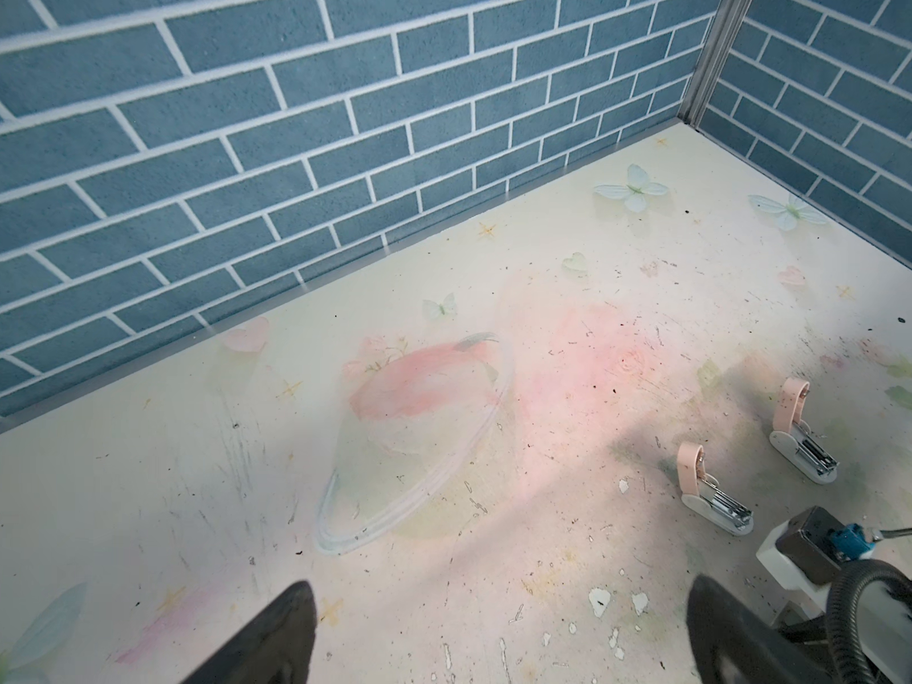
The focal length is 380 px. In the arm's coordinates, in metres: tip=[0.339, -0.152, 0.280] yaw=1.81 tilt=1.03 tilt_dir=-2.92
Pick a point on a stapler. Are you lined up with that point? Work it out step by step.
Stapler: at (792, 438)
Going straight down, the gripper lands at: (484, 625)
Error right in the picture ~ 0.307 m
Error up in the picture ~ 0.145 m
Picture right, in the arm's axes = (cos(yaw), sin(yaw)) = (cos(1.81), sin(1.81)) = (-0.237, 0.972)
Picture up, in the arm's axes = (-sin(yaw), cos(yaw)) = (-0.972, -0.237)
Move = error right * picture right + error up * picture up = 0.307 * (-0.237, 0.972) + 0.145 * (-0.972, -0.237) = (-0.214, 0.264) m
New position = tip + move = (0.339, -0.152) + (-0.214, 0.264) = (0.125, 0.112) m
Length of the move = sqrt((-0.214)**2 + 0.264**2) = 0.340 m
Lined up (within 0.02 m)? 0.340 >= 0.02, so no
